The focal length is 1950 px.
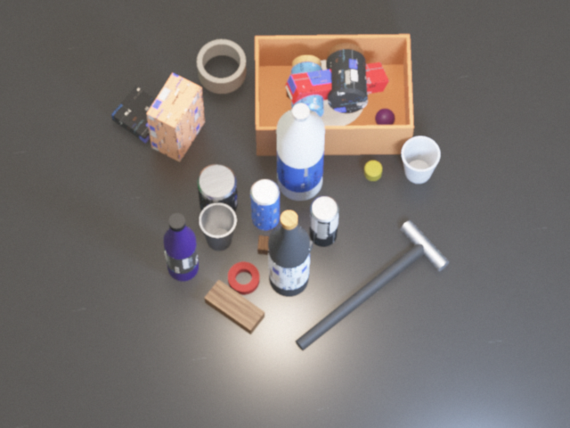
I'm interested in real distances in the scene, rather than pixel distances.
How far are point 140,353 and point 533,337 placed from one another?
740mm

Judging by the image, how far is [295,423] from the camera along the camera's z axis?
3.611m

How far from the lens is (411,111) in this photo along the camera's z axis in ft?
12.212

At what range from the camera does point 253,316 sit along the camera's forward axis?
3.661 metres

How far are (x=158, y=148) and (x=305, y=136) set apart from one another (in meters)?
0.387

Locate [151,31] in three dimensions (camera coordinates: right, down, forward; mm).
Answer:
(-268, -366, 3923)

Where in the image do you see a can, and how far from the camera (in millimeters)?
(217, 186), 3674 millimeters

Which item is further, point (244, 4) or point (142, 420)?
point (244, 4)

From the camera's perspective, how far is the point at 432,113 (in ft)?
12.642

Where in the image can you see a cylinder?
(373, 170)

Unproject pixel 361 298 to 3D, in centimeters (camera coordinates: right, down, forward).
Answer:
(14.4, 15.9, 368.0)

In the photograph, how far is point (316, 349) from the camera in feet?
12.026

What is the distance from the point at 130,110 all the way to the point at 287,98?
0.311 meters

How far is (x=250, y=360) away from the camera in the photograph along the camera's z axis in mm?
3658

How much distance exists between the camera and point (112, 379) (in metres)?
3.644

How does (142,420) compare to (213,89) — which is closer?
(142,420)

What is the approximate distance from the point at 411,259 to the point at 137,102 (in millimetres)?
623

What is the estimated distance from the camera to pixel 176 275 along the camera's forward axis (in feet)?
12.112
